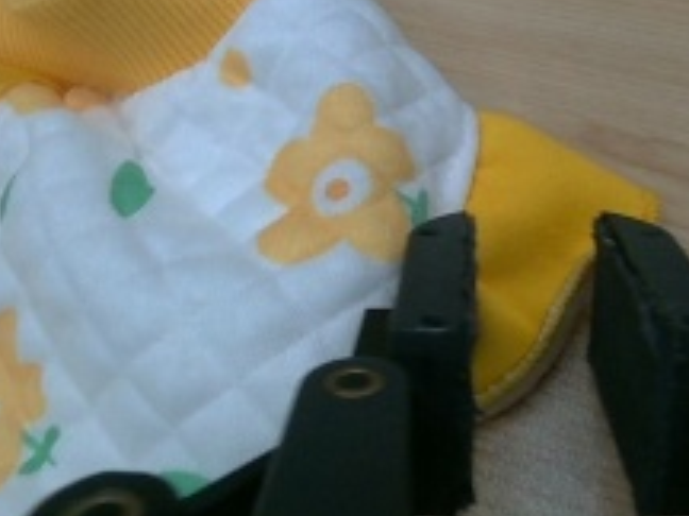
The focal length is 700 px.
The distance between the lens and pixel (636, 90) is 4.9 inches.
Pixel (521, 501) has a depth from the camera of 3.8 inches.
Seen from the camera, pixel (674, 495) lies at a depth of 2.7 inches.
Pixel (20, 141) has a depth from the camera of 5.0 inches.
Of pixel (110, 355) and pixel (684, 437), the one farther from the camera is pixel (110, 355).
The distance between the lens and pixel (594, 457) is 3.8 inches.
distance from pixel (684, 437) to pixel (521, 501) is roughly 1.4 inches
